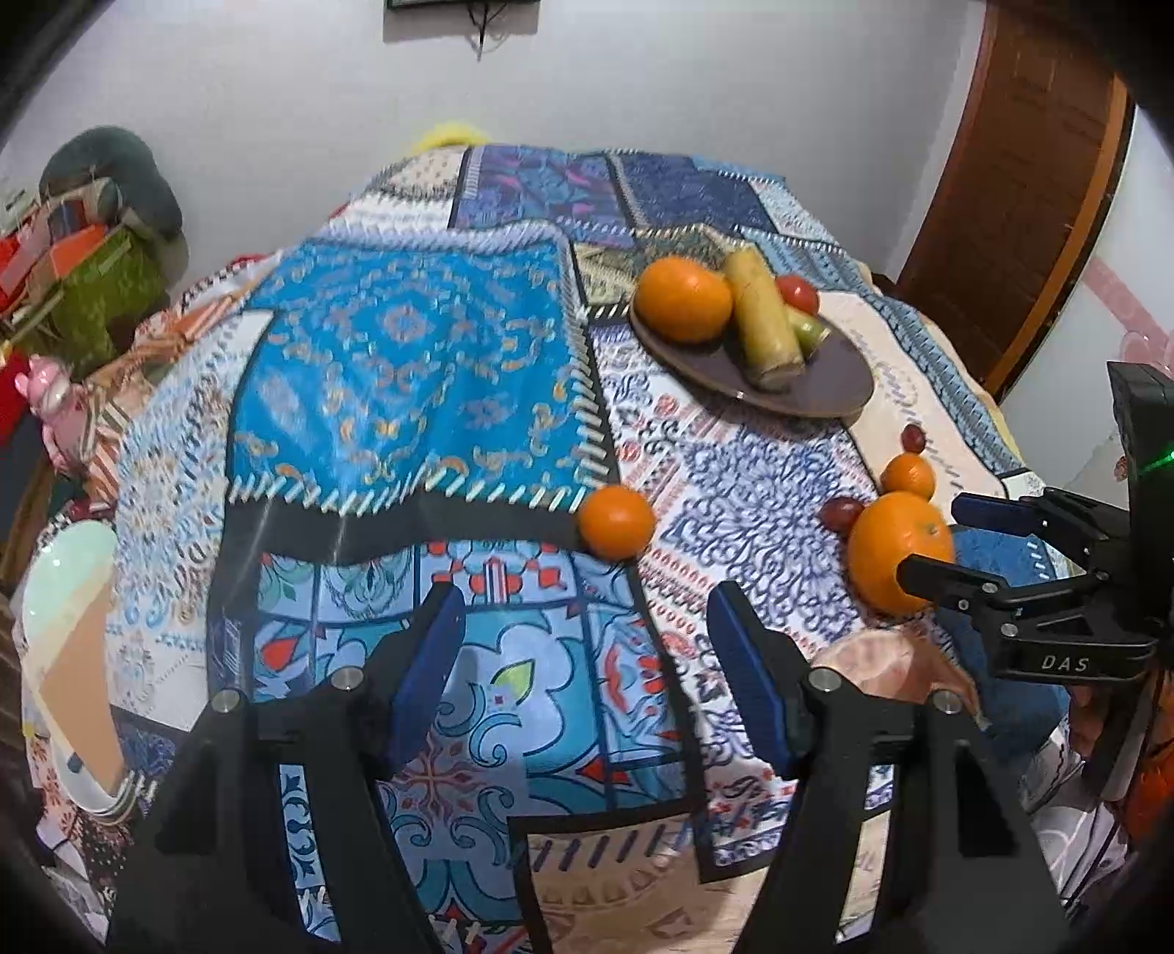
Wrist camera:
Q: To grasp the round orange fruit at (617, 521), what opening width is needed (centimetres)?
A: About 3.2 cm
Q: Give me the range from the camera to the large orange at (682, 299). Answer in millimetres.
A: About 270 mm
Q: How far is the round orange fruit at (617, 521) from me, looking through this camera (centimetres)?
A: About 18.9 cm
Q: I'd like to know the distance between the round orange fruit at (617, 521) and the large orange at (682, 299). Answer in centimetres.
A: About 16.1 cm
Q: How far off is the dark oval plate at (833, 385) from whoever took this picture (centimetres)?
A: About 29.2 cm
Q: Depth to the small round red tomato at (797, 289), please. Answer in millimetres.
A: About 318 mm
